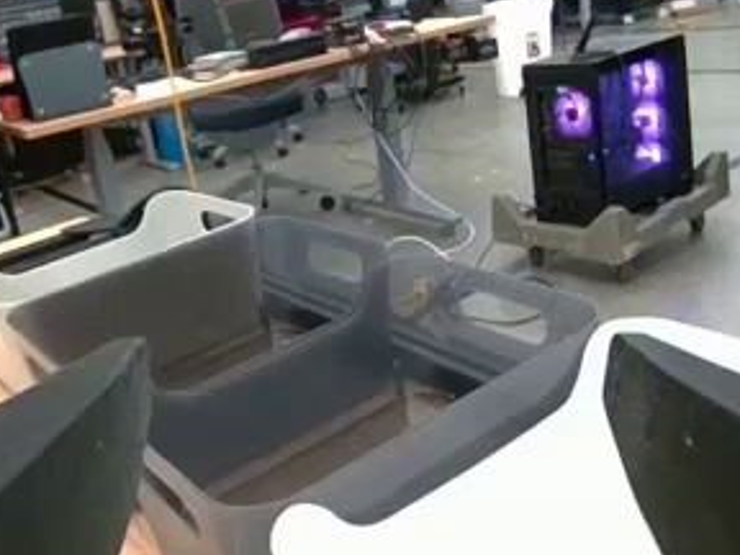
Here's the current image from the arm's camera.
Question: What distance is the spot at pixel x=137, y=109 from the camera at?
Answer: 193.3 centimetres

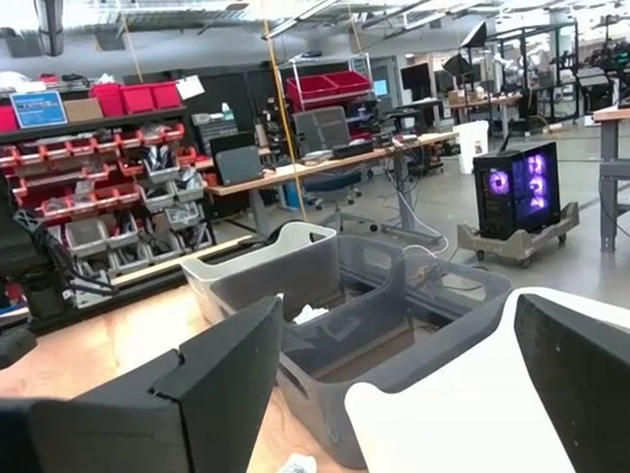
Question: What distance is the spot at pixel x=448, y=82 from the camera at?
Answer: 425.1 centimetres

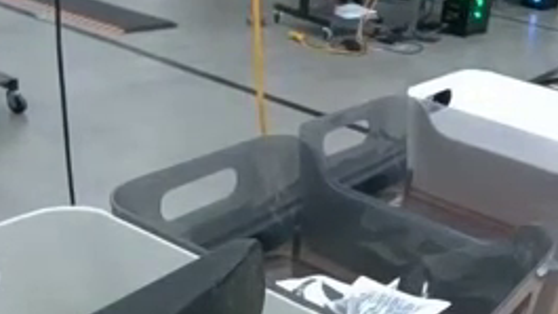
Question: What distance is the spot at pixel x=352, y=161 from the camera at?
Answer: 50.7 centimetres

